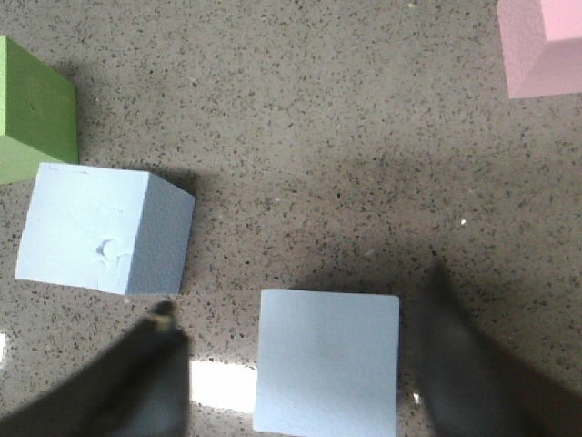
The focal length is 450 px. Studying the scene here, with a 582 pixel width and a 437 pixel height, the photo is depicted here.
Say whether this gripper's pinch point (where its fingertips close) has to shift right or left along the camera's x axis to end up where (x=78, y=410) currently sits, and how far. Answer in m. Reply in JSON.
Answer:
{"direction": "left", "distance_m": 0.035}

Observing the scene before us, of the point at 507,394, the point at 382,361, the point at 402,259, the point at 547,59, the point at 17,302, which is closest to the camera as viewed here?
the point at 507,394

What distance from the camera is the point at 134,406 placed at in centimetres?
8.2

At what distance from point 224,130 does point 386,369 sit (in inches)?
6.64

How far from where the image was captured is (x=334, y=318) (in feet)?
0.614

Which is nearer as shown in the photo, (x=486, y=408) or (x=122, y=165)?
(x=486, y=408)

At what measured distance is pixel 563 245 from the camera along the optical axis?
233 millimetres

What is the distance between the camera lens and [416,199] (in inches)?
9.84

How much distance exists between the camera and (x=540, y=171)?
0.792 ft

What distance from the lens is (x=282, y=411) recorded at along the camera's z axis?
7.22 inches

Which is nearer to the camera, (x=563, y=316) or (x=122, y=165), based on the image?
(x=563, y=316)

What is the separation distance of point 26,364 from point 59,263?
10.1cm

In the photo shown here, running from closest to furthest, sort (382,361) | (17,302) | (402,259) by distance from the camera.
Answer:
(382,361), (402,259), (17,302)

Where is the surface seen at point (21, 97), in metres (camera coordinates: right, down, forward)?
(-0.144, -0.059, 0.244)

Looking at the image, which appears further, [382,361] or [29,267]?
[29,267]

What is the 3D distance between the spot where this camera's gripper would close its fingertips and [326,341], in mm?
74

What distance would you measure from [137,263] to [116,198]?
3.3cm

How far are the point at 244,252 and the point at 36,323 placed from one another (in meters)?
0.135

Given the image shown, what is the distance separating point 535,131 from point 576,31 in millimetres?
64

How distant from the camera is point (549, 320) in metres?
0.227

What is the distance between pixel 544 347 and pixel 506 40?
0.537 ft

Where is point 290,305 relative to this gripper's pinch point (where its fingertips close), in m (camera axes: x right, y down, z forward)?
(-0.002, 0.010, 0.075)

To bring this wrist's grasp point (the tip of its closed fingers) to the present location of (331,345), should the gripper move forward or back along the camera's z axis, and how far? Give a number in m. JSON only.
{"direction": "forward", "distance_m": 0.069}

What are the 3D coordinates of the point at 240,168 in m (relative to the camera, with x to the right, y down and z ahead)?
(-0.029, -0.024, 0.271)

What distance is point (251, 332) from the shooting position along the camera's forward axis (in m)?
0.251

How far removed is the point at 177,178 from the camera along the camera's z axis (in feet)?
0.907

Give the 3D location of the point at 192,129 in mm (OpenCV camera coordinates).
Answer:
(-60, -49, 282)
